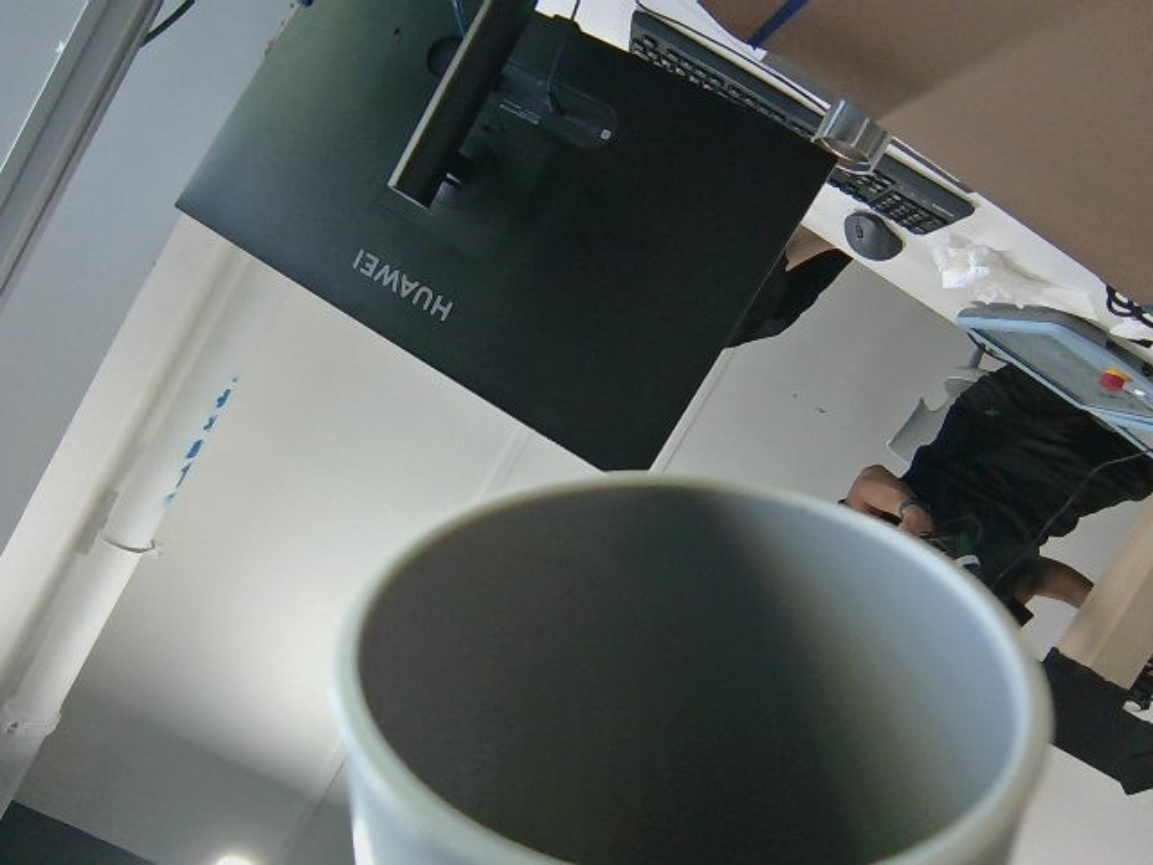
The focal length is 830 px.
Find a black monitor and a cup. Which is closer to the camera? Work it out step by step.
Black monitor: pixel (618, 211), depth ≈ 69.1 cm
Cup: pixel (626, 667), depth ≈ 15.1 cm
Compare the depths: 15.1 < 69.1
Closer to the camera: cup
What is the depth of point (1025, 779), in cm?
9.6
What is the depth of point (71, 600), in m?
2.244
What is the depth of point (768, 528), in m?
0.139
